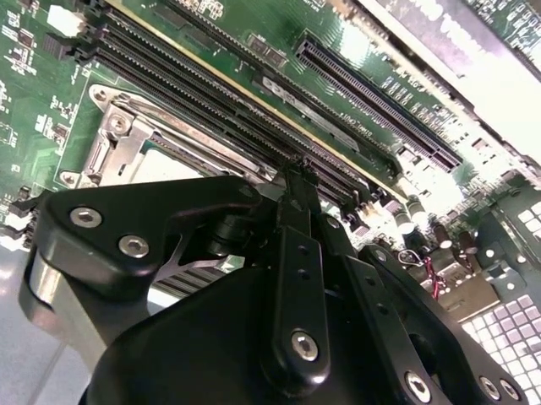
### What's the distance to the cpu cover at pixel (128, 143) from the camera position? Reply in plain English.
I'd say 0.153 meters.

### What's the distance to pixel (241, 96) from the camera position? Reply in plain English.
I'd say 0.140 meters.

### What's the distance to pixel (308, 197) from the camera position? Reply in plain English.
I'd say 0.135 meters.

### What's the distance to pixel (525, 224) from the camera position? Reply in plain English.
I'd say 0.156 meters.

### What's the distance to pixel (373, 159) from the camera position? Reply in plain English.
I'd say 0.147 meters.

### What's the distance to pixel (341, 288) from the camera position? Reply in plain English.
I'd say 0.093 meters.

